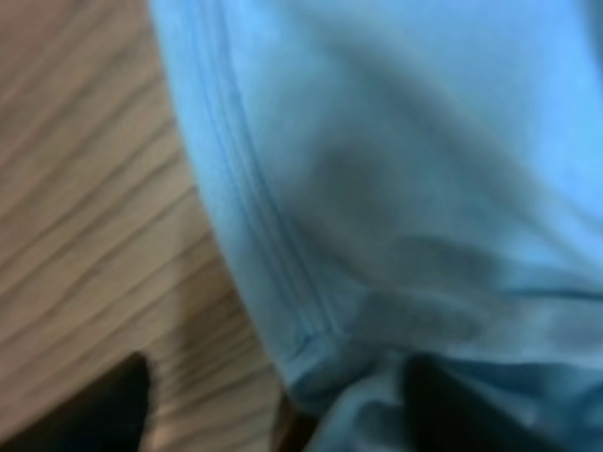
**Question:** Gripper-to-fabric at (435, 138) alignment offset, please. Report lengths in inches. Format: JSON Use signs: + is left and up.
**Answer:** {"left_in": -2, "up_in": 2}

